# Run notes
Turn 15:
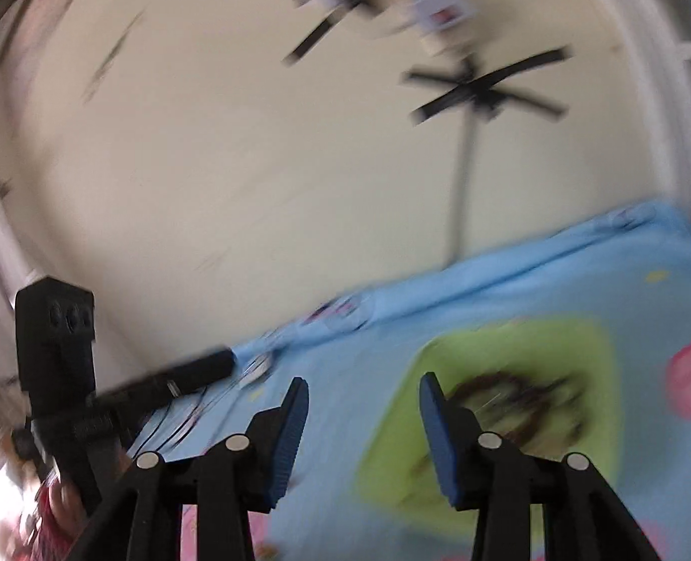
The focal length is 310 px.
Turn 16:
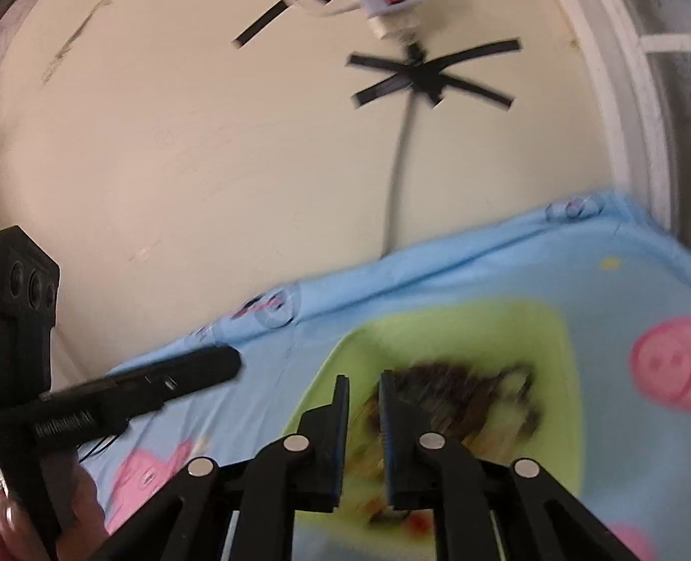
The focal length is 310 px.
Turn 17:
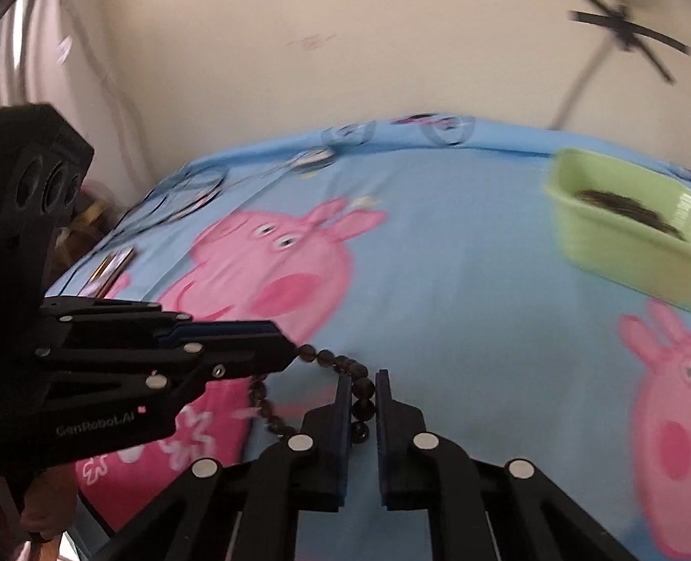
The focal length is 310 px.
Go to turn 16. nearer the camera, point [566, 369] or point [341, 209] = point [566, 369]
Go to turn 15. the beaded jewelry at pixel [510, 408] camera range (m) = 0.20
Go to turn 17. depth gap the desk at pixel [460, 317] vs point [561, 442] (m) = 0.07
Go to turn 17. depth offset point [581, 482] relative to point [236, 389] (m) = -0.08
